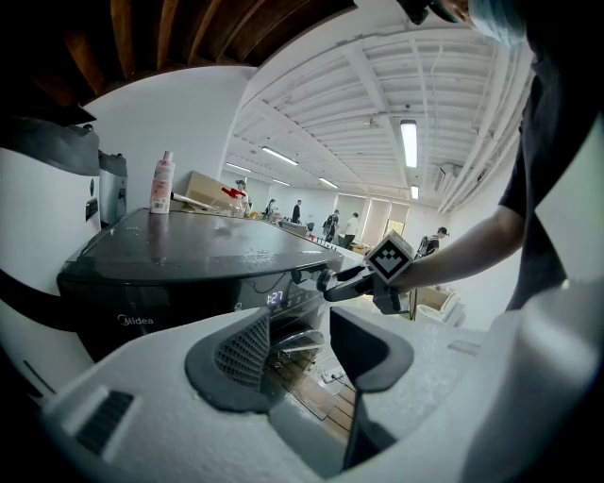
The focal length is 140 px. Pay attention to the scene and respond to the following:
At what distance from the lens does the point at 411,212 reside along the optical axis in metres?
3.965

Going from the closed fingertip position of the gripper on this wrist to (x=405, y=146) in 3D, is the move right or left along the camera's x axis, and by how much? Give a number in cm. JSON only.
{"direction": "right", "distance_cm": 147.9}

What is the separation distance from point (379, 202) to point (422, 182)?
152.5cm

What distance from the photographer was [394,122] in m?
1.411

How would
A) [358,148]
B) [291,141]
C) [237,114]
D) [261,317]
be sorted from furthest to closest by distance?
[291,141]
[358,148]
[237,114]
[261,317]

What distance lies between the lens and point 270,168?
4942 mm

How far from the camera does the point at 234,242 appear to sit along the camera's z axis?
30.1cm

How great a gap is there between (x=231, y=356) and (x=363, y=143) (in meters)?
3.405

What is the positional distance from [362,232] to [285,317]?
15.543 ft

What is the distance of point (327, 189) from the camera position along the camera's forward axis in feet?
16.015

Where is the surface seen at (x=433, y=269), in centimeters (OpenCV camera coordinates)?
(23.6, 5.5, 20.2)

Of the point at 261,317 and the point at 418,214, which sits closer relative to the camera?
the point at 261,317

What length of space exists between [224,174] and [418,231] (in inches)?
285.54

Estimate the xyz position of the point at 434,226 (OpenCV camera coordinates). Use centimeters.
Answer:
(419.1, -37.9, 358.2)

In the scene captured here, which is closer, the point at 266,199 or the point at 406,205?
the point at 406,205

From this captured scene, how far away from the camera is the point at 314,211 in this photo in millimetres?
5000

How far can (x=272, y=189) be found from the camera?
532.4 centimetres

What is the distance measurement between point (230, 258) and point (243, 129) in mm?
3968

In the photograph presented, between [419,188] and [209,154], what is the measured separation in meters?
4.753

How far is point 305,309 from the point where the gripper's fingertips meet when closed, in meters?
0.243

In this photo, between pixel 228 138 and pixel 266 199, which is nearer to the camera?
pixel 228 138

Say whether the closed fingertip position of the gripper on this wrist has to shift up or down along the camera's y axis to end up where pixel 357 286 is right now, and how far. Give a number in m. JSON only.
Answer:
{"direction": "down", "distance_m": 0.041}

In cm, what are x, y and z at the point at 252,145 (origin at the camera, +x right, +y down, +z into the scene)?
(-148.0, -275.3, 365.6)

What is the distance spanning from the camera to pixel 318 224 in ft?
16.260

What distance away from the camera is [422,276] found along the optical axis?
21.6 centimetres

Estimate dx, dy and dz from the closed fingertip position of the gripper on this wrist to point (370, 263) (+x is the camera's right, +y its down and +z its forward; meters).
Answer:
(0.118, -0.007, 0.139)

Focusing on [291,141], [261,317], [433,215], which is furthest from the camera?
[433,215]
